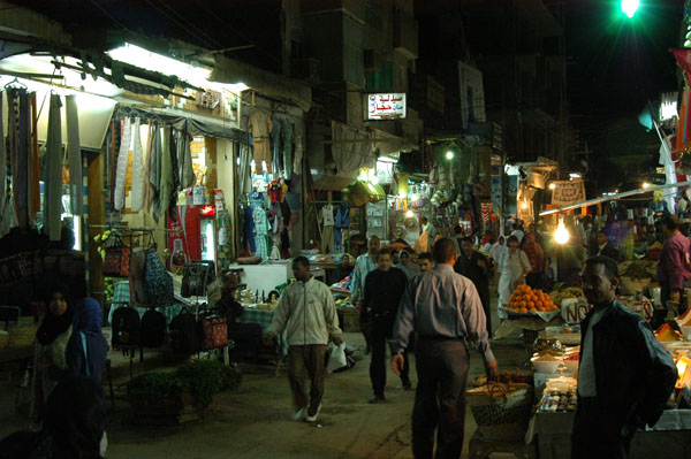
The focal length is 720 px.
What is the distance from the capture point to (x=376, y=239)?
1359cm

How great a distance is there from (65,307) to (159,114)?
538 centimetres

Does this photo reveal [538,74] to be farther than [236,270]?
Yes

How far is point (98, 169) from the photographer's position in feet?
42.0

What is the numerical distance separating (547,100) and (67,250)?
1553 inches

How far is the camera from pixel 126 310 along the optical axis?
10242 mm

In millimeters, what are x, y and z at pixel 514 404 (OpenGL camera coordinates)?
(1624, -1685, -6906)

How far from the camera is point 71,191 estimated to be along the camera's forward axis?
9.88 m

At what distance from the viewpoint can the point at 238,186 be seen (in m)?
16.5

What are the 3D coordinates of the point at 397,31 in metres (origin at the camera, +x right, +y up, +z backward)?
(1.98, 7.50, -27.17)

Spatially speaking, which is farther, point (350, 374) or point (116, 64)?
point (350, 374)

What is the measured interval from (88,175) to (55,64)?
12.9ft

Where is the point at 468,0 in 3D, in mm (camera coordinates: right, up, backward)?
(6014, 11238, -35188)

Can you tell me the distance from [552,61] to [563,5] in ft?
13.5

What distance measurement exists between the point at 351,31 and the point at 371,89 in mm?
3254

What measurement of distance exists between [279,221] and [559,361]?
11.1 meters

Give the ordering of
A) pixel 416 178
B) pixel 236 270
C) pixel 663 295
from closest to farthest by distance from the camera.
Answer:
pixel 663 295 → pixel 236 270 → pixel 416 178

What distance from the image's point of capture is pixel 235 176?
16.4m

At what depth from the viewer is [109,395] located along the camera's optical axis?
10.1 metres

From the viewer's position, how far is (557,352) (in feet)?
26.1

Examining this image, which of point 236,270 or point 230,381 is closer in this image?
point 230,381

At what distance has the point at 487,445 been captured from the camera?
22.2 feet

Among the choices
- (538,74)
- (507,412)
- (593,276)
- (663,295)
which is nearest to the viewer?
(593,276)
